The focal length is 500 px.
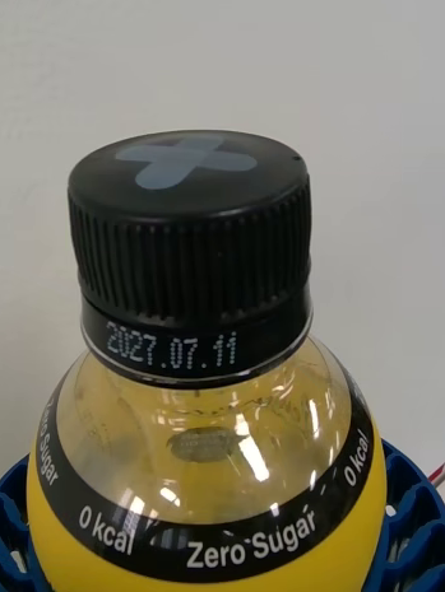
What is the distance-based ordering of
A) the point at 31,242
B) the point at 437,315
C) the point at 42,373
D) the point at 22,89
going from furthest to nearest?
the point at 437,315, the point at 42,373, the point at 31,242, the point at 22,89

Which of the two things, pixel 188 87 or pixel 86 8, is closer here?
pixel 86 8

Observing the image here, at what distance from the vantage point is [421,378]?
38.0 centimetres

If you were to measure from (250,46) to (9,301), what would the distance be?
0.113 meters

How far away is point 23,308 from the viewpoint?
156mm

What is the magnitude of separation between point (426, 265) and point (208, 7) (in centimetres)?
21.6

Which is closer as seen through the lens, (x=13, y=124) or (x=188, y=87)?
(x=13, y=124)

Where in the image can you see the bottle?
(208,471)

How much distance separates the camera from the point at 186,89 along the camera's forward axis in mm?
156

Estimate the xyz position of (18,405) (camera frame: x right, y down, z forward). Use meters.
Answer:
(-0.069, 0.037, 0.171)

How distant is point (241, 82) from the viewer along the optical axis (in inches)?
6.59

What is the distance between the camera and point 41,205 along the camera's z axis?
0.473 ft

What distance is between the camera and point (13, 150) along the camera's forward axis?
0.132m

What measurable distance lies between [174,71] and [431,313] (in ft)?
0.845

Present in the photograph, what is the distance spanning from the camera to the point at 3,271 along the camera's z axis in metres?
0.146

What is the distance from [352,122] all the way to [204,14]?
89 mm

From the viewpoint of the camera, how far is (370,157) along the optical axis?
0.230 meters

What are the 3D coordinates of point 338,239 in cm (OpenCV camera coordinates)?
(5.7, -2.8, 24.5)
